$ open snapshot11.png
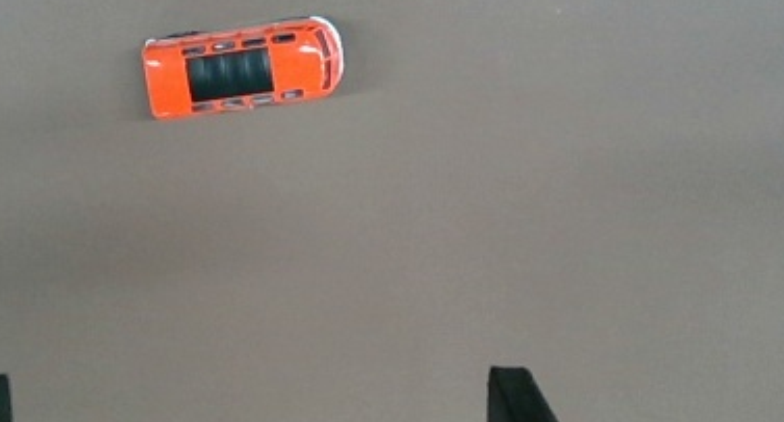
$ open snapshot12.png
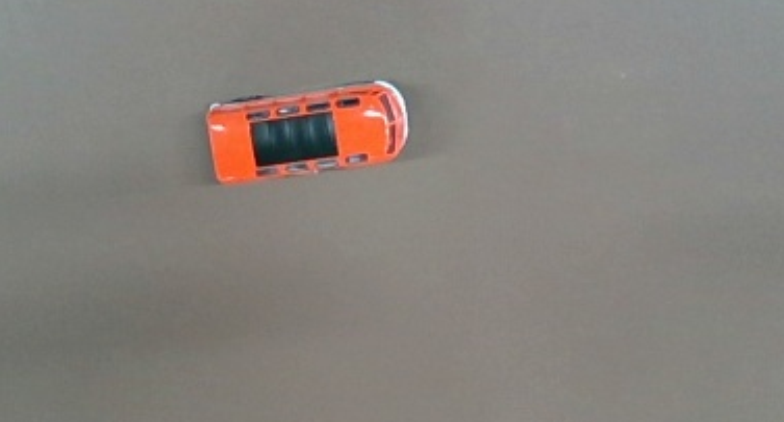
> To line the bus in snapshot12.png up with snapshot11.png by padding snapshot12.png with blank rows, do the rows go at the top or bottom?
bottom
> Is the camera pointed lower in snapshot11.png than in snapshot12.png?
yes
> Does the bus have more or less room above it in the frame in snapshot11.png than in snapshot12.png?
less
